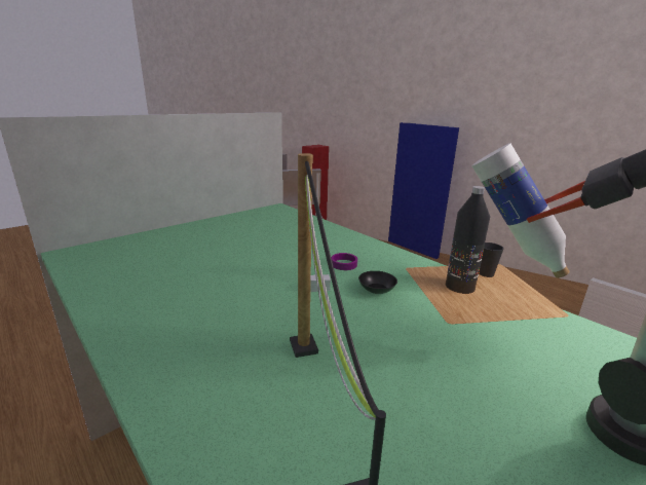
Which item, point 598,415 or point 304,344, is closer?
point 598,415

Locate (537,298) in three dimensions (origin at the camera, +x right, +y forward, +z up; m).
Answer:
(0.628, 1.084, -0.165)

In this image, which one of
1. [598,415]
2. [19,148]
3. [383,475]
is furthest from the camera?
[19,148]

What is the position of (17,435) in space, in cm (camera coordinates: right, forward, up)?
(-134.4, 164.0, -84.9)

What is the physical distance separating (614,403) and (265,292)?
0.809 meters

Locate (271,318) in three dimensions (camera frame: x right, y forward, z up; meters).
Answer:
(-0.133, 0.958, -0.195)

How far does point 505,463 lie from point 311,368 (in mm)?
382

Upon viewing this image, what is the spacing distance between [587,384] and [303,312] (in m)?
0.606

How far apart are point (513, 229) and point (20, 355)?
8.529ft

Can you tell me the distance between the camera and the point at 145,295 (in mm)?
1045

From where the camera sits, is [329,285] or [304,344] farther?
[329,285]

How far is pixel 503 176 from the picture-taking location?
77.4cm

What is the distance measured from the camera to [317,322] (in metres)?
0.946

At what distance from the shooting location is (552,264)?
80.8 cm

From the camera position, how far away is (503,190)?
0.784m

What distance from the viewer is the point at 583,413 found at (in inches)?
27.27

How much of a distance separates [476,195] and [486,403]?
21.44 inches

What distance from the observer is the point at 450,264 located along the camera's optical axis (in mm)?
1105

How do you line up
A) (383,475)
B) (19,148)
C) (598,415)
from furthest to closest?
(19,148) → (598,415) → (383,475)

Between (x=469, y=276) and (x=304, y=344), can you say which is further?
(x=469, y=276)

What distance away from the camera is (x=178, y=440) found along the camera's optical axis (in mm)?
620

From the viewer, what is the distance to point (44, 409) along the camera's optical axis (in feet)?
5.814

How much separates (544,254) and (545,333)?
256mm
